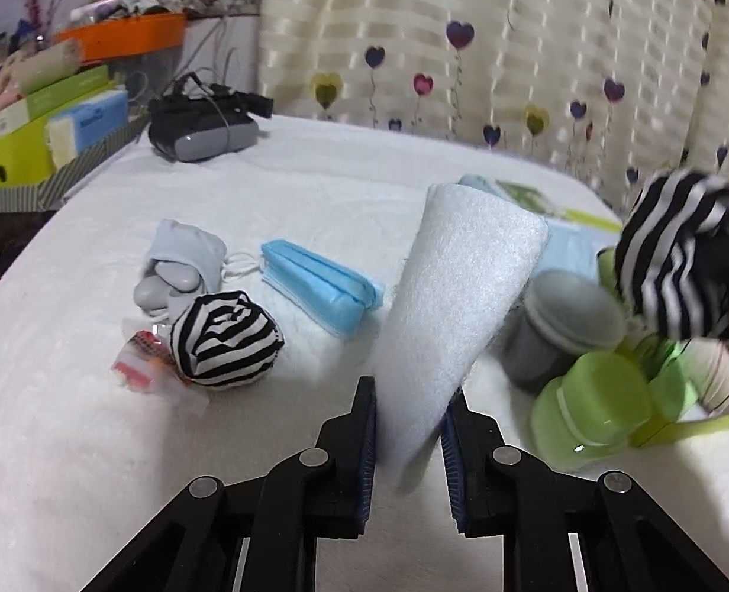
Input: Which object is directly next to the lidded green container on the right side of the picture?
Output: A grey container
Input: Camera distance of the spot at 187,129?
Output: ~0.362 m.
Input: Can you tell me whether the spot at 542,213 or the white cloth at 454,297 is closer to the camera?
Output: The white cloth at 454,297.
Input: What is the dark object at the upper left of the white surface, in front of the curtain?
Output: It is a black and grey device with a strap or cable attached, resembling a headset.
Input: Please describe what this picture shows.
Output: A black two-fingered gripper holds a piece of soft white material above a white-covered surface scattered with small items, including striped bundles, a folded blue face mask and containers, with a heart-patterned curtain in the background.
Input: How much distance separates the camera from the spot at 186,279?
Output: ~0.194 m.
